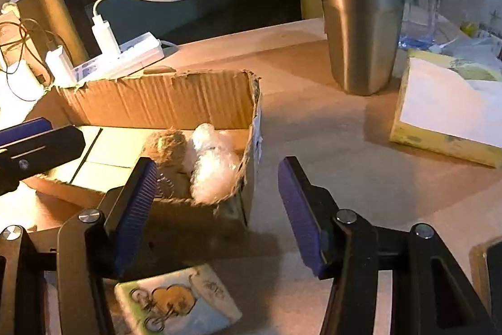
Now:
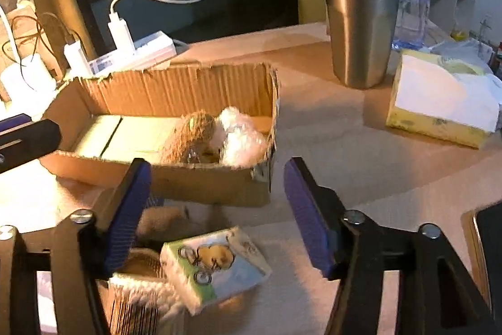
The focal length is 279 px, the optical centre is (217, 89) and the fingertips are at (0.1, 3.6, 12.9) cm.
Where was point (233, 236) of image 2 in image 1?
[198, 275]
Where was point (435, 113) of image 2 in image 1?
[447, 130]
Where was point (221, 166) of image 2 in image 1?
[189, 195]
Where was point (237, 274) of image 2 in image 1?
[197, 320]
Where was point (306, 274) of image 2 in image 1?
[280, 317]
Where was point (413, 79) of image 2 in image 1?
[422, 86]
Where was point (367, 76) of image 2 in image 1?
[370, 81]
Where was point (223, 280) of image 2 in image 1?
[179, 327]
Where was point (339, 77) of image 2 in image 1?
[338, 82]
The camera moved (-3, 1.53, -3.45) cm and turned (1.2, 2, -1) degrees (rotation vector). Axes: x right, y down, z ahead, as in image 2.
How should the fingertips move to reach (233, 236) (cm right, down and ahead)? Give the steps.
In image 1: (198, 275)
Lens distortion: too large to triangulate
Depth by eye: about 17.7 cm
Right of the camera: about 1.1 cm
Down from the camera: about 10.3 cm
From the fingertips = (right, down, depth) - fingertips = (1.1, 10.3, 17.7) - (0.1, 3.6, 12.9) = (1.0, 6.7, 4.8) cm
Would the fingertips close on that exact spot? no
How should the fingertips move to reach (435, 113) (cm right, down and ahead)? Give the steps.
In image 1: (447, 130)
Lens distortion: too large to triangulate
Depth by eye: about 19.6 cm
Right of the camera: about 20.1 cm
Down from the camera: about 2.2 cm
From the fingertips = (right, down, depth) - fingertips = (20.1, 2.2, 19.6) - (0.1, 3.6, 12.9) = (20.0, -1.4, 6.7) cm
Would the fingertips close on that exact spot? no
